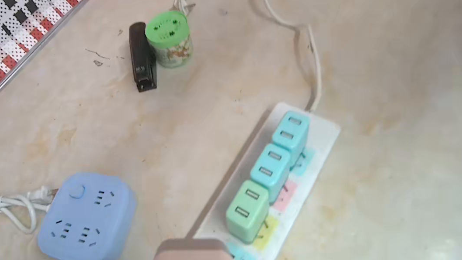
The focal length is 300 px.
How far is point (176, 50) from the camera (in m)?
0.449
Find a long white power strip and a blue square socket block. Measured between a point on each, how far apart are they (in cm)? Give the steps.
Long white power strip: at (253, 256), depth: about 28.1 cm
Blue square socket block: at (84, 230), depth: about 33.0 cm
Offset in the image plane: about 17.9 cm
Depth offset = 33.0 - 28.1 = 4.9 cm
Distance = sqrt(offset in the image plane^2 + depth offset^2) = sqrt(17.9^2 + 4.9^2) = 18.6 cm
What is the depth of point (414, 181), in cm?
31.3
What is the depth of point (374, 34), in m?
0.423
